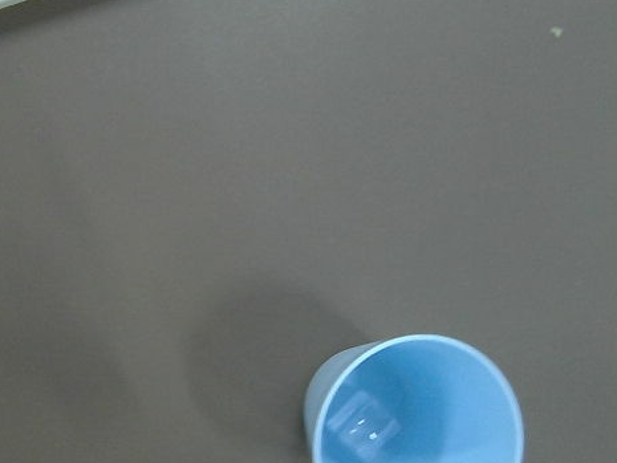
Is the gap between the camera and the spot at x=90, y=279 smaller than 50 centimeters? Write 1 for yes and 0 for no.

1

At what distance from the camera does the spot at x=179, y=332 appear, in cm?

Around 28.8 centimeters

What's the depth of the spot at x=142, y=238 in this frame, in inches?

Around 11.4 inches

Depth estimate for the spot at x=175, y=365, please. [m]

Around 0.286 meters

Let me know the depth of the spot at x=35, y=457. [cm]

Around 27.1 centimeters

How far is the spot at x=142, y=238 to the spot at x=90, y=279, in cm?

Around 3.1 centimeters

